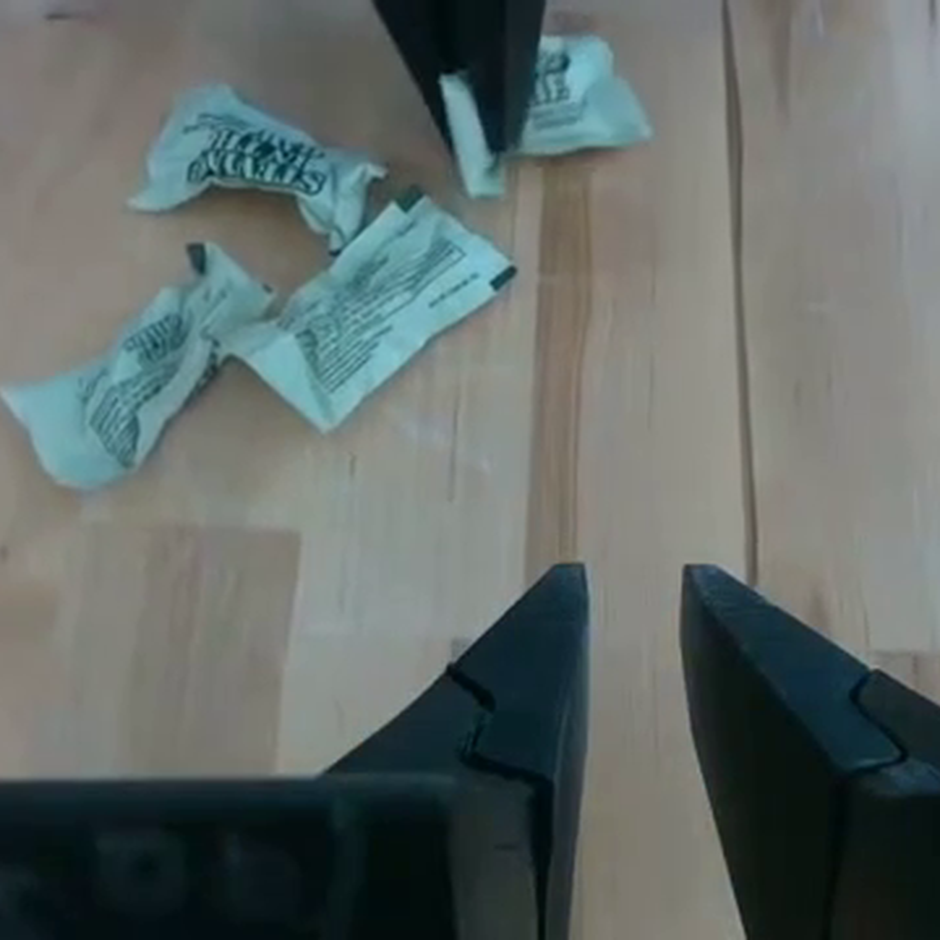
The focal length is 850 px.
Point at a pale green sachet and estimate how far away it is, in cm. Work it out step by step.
Position in the image: (92, 413)
Edges: (37, 452), (260, 283)
Size in the image = √((260 − 37)² + (452 − 283)²) = 280 px
Physical size ≈ 5.4 cm
Depth = focal length × physical size / size in the image = 850 × 5.4 / 280 = 16.4 cm
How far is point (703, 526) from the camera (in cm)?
17.1
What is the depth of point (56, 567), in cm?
15.9
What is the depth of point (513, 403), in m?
0.176
